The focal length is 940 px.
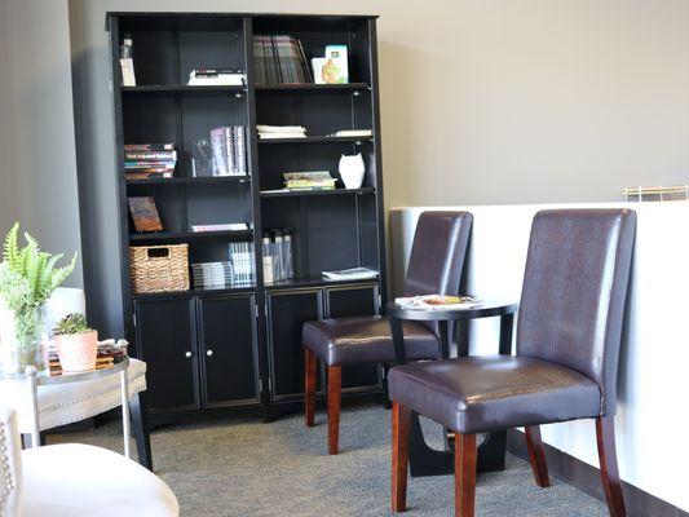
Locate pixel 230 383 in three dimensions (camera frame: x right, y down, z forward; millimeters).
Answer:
(-549, 602, 4511)

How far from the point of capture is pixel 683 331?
2.69 m

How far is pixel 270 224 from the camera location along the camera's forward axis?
4.90 m

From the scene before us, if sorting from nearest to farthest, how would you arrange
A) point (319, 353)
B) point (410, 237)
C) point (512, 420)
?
point (512, 420), point (319, 353), point (410, 237)

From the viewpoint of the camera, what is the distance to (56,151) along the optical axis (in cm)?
454

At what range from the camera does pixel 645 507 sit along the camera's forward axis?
290 centimetres

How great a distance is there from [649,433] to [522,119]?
9.23ft

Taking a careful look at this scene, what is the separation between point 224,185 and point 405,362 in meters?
1.66

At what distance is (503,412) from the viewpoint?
2.68 metres

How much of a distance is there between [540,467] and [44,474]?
1846mm

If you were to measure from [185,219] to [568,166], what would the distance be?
2231mm

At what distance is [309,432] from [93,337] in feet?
5.77

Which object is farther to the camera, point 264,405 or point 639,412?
point 264,405

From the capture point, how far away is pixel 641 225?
2.85 m

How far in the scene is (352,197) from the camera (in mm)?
5032

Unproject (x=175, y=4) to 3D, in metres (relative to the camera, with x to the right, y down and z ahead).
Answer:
(-0.87, -1.30, 4.79)

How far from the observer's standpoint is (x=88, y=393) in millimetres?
3299

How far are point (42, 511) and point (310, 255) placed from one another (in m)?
3.22

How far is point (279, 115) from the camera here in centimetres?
489

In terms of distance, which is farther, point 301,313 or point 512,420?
point 301,313

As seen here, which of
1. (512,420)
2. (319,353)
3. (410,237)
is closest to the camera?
(512,420)

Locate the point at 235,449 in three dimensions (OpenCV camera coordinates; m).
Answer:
(-0.47, 0.82, 4.04)

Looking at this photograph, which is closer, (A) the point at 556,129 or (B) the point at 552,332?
(B) the point at 552,332
